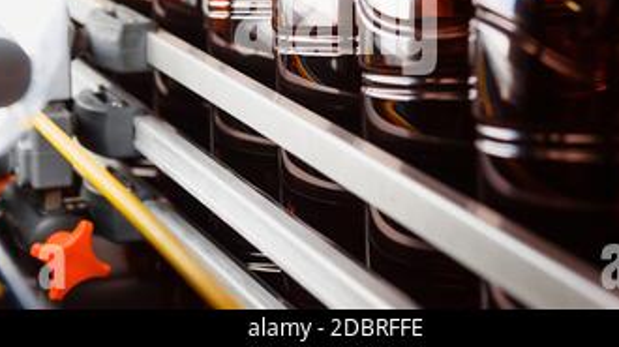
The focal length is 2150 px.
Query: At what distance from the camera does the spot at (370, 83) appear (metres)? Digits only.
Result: 1.229
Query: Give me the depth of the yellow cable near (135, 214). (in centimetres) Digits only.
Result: 145.0
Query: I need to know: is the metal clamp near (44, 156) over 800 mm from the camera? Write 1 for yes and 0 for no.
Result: 1
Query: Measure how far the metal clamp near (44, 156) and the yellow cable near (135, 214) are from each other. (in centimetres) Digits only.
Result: 23.0
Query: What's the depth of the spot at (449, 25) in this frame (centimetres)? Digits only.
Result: 120.0
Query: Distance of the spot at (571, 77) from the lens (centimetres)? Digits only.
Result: 108.0
